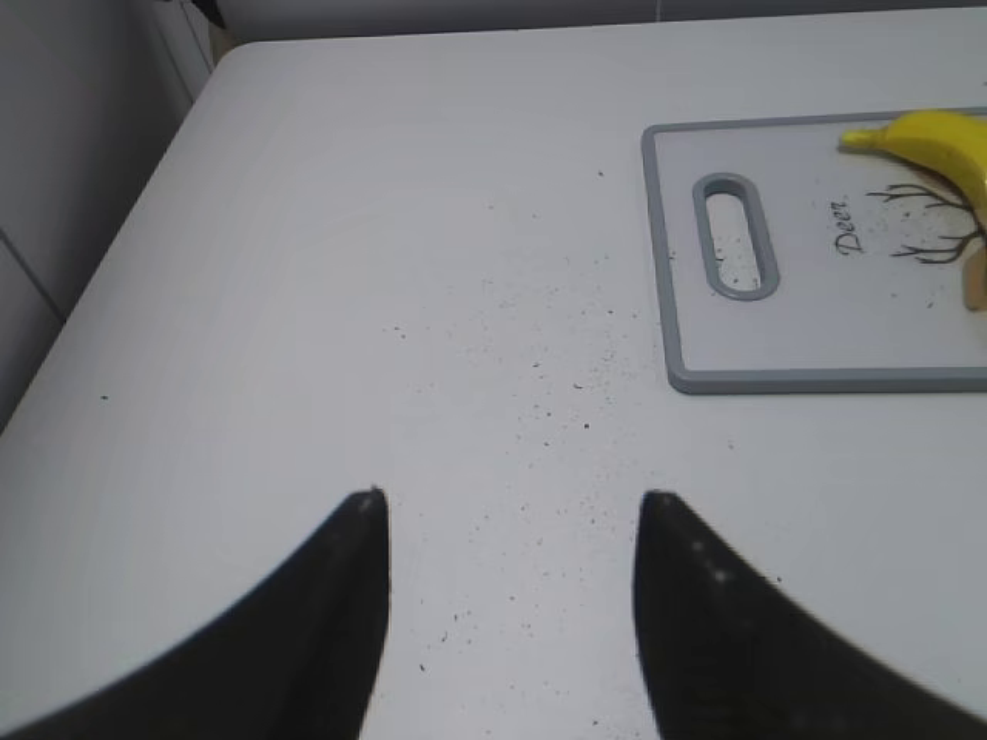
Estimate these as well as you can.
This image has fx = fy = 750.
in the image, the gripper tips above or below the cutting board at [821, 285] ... below
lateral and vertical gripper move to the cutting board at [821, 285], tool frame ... 18 cm right and 4 cm down
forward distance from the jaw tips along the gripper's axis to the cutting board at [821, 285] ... 31 cm
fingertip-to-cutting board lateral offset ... 18 cm right
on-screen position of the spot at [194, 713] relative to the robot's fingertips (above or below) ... below
